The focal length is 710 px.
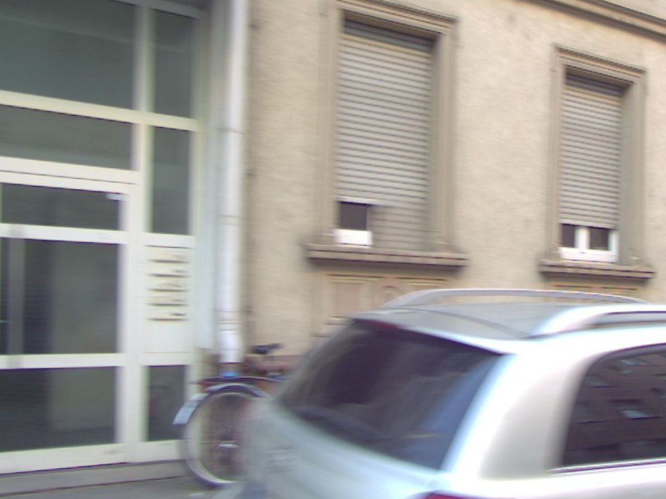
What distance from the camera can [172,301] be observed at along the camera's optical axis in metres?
5.80

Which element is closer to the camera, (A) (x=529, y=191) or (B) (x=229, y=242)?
(B) (x=229, y=242)

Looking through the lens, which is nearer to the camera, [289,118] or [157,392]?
[289,118]

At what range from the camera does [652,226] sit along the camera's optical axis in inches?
300

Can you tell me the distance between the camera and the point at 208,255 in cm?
559

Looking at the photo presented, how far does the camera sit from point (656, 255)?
7.61m

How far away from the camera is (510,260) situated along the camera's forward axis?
6765mm

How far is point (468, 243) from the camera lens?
21.5 ft

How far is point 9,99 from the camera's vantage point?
210 inches

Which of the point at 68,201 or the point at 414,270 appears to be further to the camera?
the point at 68,201

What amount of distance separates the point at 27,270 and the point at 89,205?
6.37 ft

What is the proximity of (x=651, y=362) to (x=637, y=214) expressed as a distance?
5.64 metres

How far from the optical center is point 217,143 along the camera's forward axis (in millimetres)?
5635

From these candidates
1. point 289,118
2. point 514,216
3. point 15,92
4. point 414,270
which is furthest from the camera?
point 514,216

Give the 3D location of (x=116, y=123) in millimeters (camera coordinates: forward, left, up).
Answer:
(5833, 1678, 940)

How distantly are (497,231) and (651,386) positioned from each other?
434 cm

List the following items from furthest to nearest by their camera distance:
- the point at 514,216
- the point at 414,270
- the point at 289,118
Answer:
the point at 514,216 > the point at 414,270 > the point at 289,118

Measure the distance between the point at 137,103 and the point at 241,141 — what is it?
846mm

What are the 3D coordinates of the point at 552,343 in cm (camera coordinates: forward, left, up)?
(218, -70, -29)

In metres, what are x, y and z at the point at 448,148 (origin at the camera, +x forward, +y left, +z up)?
(6.53, -1.08, 0.89)

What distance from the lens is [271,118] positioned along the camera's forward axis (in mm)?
5827

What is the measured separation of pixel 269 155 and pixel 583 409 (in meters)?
3.31

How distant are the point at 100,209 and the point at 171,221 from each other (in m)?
0.99
